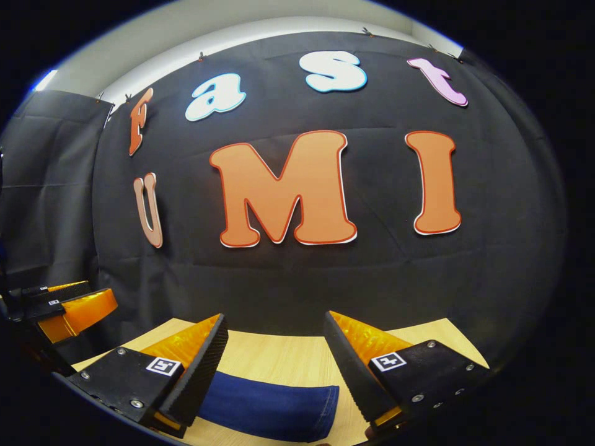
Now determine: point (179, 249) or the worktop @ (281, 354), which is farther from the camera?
My answer is point (179, 249).
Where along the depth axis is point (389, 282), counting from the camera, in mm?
Maybe 480mm.
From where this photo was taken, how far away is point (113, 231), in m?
About 0.569m from the camera.
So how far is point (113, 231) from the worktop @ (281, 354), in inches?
About 33.7in.
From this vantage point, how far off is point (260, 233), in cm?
Point (260, 233) sits about 49.8cm away.
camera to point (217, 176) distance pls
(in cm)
The depth is 50.2cm.
